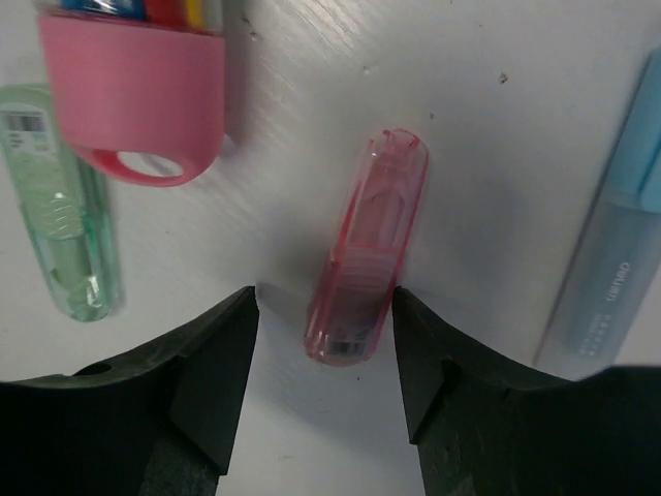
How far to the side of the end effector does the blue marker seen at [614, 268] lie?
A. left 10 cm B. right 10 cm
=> B
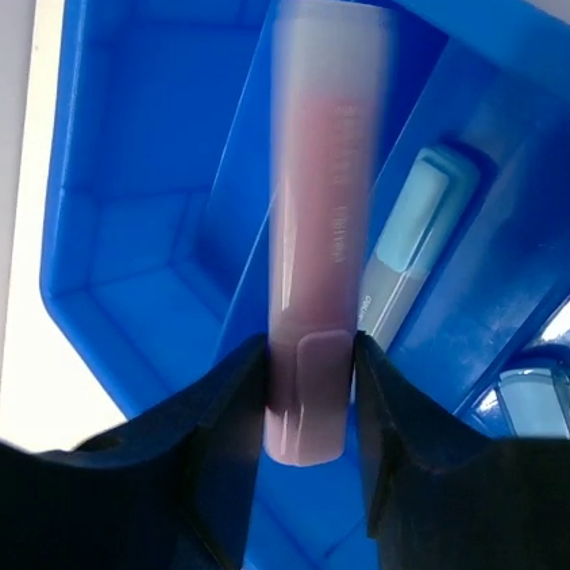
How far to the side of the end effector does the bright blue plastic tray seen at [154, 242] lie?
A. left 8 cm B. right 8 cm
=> A
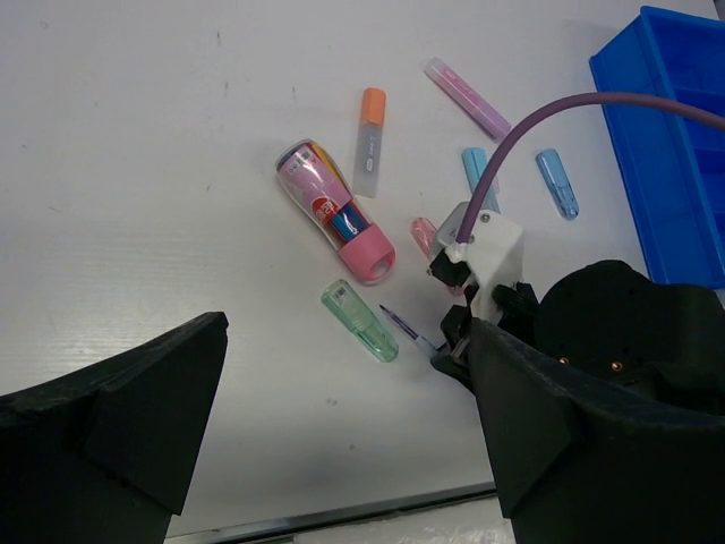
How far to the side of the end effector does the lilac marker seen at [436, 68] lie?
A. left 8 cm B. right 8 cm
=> B
